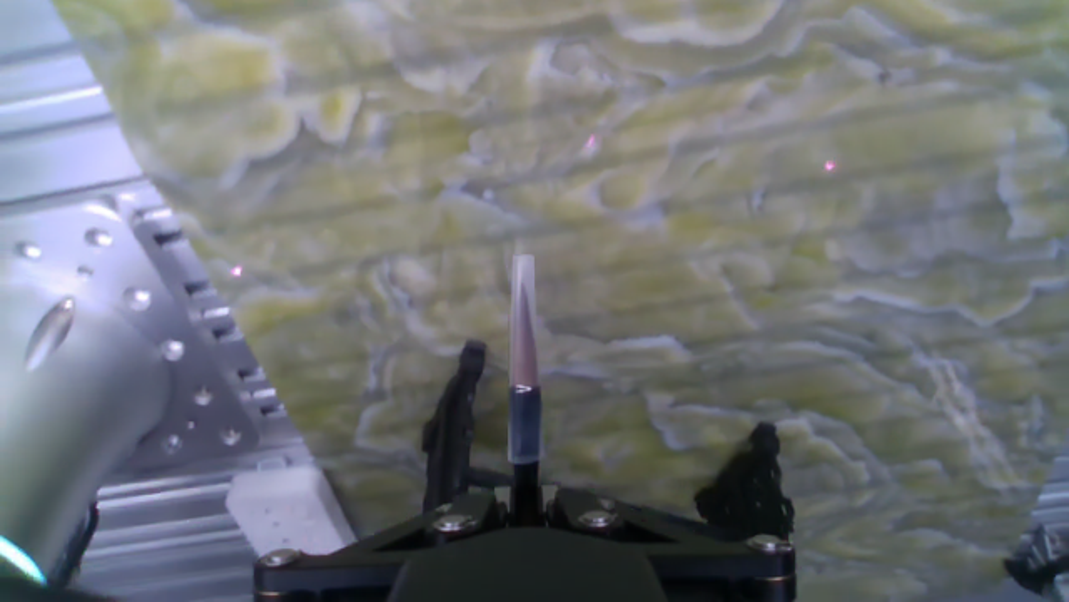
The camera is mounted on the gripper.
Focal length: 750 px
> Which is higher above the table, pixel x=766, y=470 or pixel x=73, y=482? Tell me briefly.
Of pixel x=766, y=470 and pixel x=73, y=482, pixel x=73, y=482 is higher.
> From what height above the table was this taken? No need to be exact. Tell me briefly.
The camera is 0.39 meters above the table.
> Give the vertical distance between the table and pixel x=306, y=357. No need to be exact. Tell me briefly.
Measured up from the table, pixel x=306, y=357 is at 0.00 meters.
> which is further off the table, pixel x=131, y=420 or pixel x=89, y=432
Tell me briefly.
Of pixel x=131, y=420 and pixel x=89, y=432, pixel x=89, y=432 is higher.
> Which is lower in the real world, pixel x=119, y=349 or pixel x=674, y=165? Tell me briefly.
The one that's lower is pixel x=674, y=165.
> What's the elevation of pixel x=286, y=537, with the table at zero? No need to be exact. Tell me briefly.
Relative to the table, the height of pixel x=286, y=537 is 0.03 meters.
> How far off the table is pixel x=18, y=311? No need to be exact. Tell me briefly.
Relative to the table, the height of pixel x=18, y=311 is 0.03 meters.
